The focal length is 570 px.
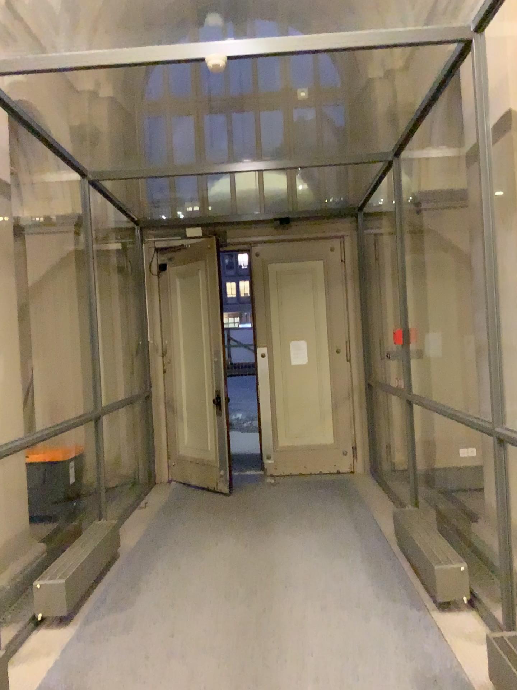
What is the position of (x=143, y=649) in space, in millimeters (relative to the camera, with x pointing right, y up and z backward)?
(-611, -1663, -3051)

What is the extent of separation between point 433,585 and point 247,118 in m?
3.40

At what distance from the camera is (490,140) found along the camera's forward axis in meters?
3.03

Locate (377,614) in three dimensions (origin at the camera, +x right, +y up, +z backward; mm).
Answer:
(693, -1603, -3314)

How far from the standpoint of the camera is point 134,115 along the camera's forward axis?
402cm

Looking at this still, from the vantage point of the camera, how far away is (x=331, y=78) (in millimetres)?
3590

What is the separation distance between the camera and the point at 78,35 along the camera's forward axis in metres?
2.98

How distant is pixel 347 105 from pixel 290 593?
3.29m

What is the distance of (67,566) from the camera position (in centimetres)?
365

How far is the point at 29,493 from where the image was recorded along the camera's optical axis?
188 inches

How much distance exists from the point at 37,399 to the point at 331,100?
3203 millimetres

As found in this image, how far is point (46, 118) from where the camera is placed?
3836 mm

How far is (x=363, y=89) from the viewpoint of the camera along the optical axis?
3770mm

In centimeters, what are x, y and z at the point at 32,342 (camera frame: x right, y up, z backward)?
(-179, -4, -455)

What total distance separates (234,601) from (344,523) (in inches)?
64.1

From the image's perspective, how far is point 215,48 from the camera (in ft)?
9.86

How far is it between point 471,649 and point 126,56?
11.6 feet

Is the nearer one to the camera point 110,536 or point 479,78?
point 479,78

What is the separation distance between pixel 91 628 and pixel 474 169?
3.32 metres
